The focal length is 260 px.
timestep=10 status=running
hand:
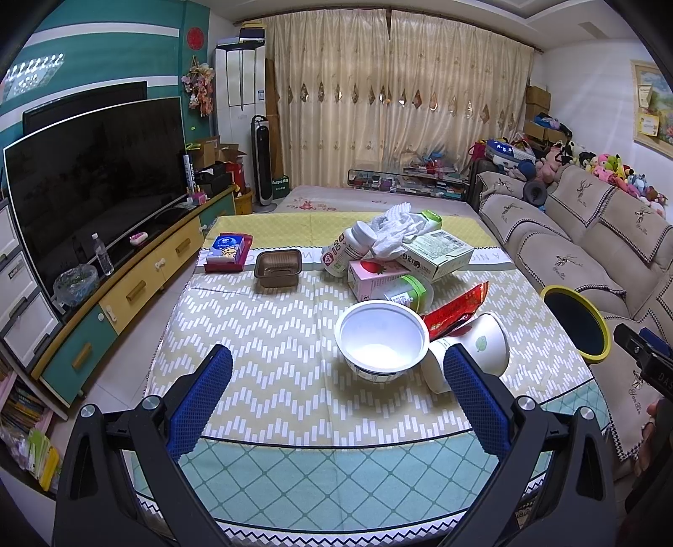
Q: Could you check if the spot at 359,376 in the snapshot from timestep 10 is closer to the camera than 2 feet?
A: yes
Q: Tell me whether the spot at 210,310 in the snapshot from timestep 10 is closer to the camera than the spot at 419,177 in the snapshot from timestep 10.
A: yes
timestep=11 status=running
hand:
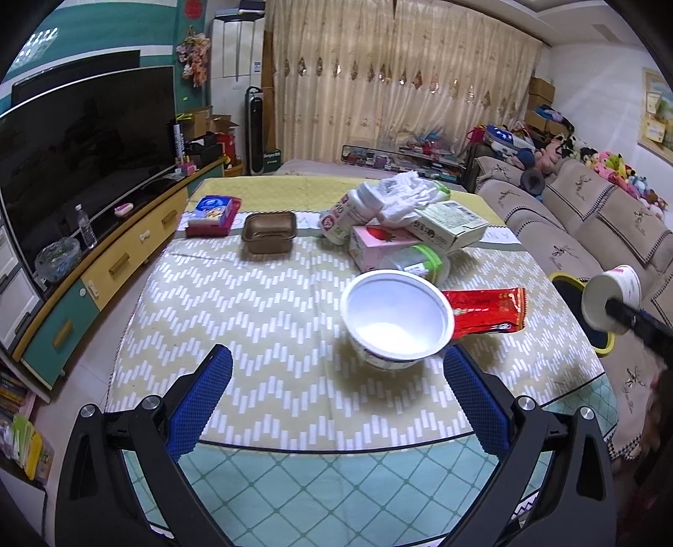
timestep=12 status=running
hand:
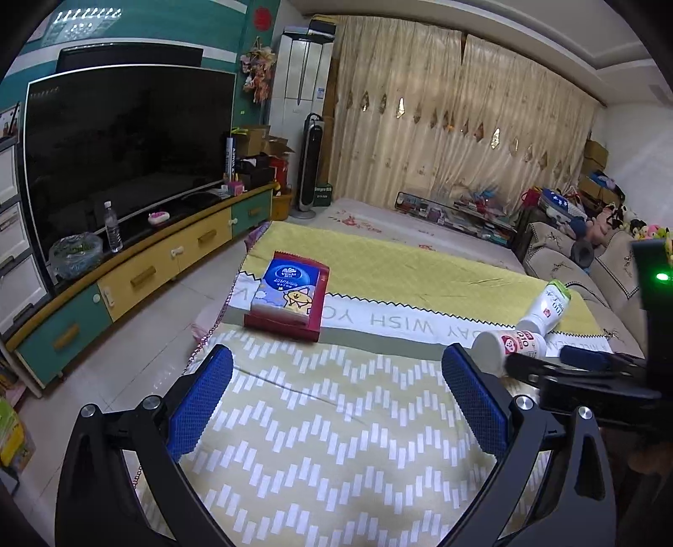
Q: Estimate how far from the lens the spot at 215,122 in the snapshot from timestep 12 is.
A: 4.6 feet
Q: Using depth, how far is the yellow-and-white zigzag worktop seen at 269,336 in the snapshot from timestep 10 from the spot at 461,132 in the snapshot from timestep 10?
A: 9.9 feet
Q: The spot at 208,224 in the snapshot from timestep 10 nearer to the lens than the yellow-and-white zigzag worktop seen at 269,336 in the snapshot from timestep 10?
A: no
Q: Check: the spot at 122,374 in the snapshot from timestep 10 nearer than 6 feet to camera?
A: yes
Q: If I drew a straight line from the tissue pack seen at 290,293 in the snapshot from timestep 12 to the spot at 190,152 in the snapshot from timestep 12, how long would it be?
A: 5.4 feet
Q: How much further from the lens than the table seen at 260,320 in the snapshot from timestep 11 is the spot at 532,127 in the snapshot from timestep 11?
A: 4.9 feet
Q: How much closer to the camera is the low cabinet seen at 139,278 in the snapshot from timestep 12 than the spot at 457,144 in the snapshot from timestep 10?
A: 4.7 feet
